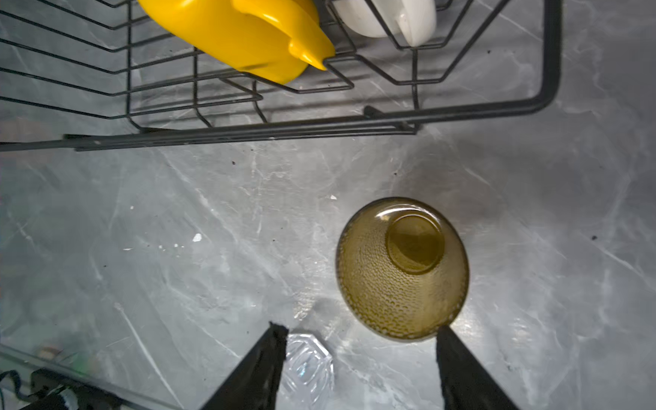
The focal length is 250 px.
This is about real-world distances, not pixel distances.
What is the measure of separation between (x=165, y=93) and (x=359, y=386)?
372 mm

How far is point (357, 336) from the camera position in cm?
23.0

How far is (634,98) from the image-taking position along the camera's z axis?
0.139 m

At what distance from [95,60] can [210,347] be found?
39.7 centimetres

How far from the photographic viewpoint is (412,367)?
0.210m

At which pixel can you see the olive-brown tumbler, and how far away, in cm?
[403,267], 13.4 cm

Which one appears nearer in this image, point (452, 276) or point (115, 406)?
point (452, 276)

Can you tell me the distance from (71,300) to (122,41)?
0.355 meters

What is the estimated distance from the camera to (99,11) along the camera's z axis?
37.9 cm

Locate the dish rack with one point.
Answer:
[556, 36]

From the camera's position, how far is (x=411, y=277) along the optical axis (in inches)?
5.19

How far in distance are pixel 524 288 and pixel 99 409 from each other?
20.38 inches

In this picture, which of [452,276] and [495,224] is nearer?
[452,276]

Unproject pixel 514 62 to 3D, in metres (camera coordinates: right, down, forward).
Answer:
(0.138, -0.099, 0.168)

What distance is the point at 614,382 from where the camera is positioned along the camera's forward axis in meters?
0.151

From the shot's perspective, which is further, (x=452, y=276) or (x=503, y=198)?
(x=503, y=198)

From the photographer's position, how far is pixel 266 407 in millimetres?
86

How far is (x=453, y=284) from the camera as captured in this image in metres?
0.123

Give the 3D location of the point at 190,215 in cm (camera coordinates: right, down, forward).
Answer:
(-15.7, 1.1, 31.6)
